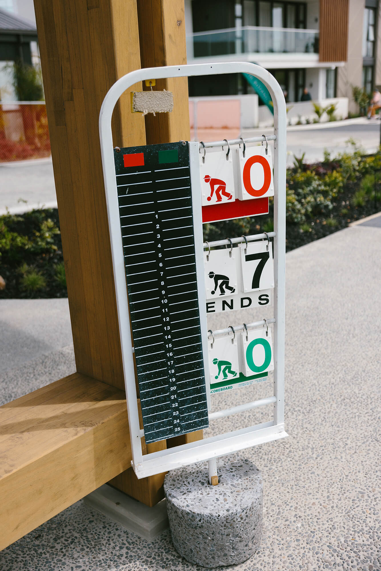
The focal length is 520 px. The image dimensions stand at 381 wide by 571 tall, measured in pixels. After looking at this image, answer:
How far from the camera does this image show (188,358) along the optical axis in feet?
6.81

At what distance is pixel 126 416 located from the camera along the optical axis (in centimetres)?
222

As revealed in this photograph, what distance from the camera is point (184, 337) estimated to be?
6.74 ft

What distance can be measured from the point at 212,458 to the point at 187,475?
26 cm

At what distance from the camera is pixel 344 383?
358 centimetres

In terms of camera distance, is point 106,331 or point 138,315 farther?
point 106,331

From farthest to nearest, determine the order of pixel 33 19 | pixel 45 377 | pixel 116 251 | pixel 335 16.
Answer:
pixel 335 16, pixel 33 19, pixel 45 377, pixel 116 251

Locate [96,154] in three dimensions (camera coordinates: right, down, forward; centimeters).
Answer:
(-38, -53, 210)

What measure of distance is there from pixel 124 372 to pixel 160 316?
0.25 metres

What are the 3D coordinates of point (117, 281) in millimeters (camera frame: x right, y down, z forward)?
(-266, -14, 1888)

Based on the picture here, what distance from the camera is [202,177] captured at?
6.32 ft

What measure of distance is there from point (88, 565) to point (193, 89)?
2656cm

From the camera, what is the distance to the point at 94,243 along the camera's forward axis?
2.26m

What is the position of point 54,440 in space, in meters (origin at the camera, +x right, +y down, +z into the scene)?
(-0.53, 0.60, 2.00)

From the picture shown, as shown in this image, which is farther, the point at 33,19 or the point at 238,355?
the point at 33,19

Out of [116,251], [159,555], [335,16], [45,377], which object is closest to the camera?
[116,251]

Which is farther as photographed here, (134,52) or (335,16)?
(335,16)

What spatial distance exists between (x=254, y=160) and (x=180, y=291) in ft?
1.87

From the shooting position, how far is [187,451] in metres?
2.12

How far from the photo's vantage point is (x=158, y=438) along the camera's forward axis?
208cm

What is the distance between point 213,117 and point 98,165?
14.8m

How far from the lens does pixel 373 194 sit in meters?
9.02

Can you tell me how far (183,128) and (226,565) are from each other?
6.09ft
